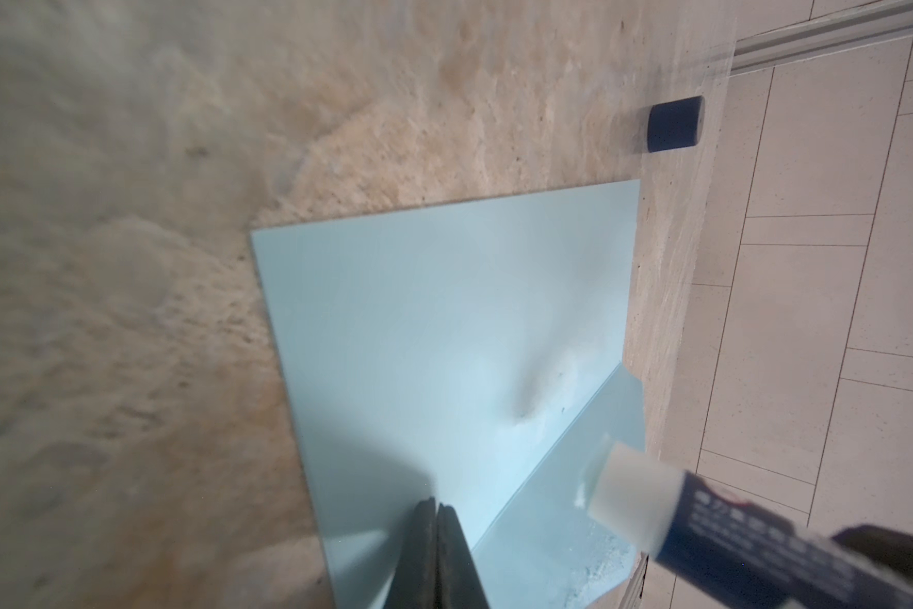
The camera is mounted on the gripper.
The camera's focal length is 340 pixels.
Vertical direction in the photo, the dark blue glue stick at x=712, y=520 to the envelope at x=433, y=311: up.
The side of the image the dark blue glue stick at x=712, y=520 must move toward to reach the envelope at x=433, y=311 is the left.
